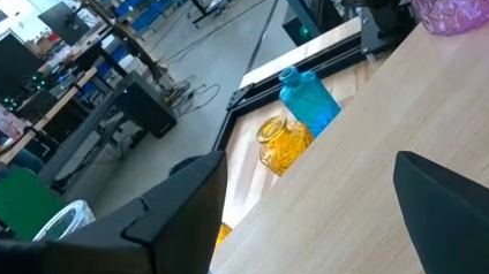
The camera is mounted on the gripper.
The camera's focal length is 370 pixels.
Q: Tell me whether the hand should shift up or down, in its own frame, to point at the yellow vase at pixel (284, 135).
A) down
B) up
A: A
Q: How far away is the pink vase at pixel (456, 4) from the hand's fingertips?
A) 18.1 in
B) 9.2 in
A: B
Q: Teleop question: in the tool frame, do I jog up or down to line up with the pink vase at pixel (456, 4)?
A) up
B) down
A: A
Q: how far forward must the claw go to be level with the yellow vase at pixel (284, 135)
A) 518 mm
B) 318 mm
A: B
